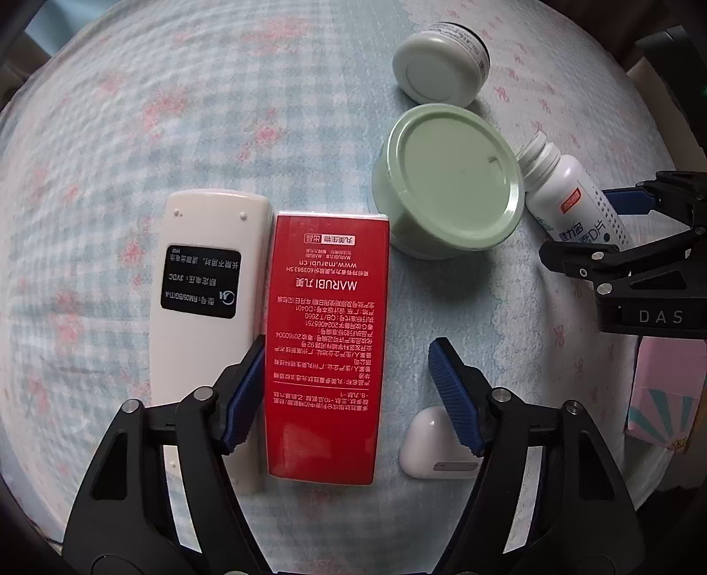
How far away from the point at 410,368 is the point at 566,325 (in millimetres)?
117

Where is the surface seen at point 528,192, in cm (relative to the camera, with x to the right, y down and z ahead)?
(10.6, -4.8, 13.7)

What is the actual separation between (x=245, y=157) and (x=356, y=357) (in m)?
0.12

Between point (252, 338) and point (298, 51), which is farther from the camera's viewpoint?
point (298, 51)

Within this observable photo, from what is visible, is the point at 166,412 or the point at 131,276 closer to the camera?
the point at 166,412

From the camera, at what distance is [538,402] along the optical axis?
13.3 cm

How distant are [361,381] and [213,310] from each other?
0.07 meters

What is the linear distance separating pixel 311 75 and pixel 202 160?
0.09 metres

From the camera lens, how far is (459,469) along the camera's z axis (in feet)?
0.35

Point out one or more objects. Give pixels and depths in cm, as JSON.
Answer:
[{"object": "green tin", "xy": [446, 190], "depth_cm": 10.1}, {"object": "red box", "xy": [327, 345], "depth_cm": 8.9}]

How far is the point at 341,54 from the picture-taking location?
144 millimetres

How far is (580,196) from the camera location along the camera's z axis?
0.11 metres

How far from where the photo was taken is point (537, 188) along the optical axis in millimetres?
128

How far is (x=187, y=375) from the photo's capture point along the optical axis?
10.0 cm

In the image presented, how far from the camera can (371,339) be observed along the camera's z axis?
9.0 centimetres

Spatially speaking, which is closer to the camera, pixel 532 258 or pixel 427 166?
pixel 427 166

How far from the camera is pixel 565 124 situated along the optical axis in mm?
159

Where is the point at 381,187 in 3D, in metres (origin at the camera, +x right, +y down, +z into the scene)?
(0.011, -0.034, 0.108)
